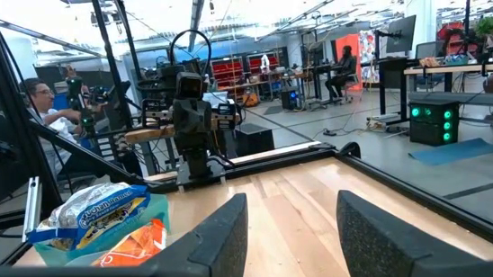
How much left-right adjustment before the fingers are lined up with the blue noodle packet? -> left: 24.7 cm
Would the gripper still be short of the blue noodle packet after advancing 20 cm in the direction it points? Yes or no? -> yes
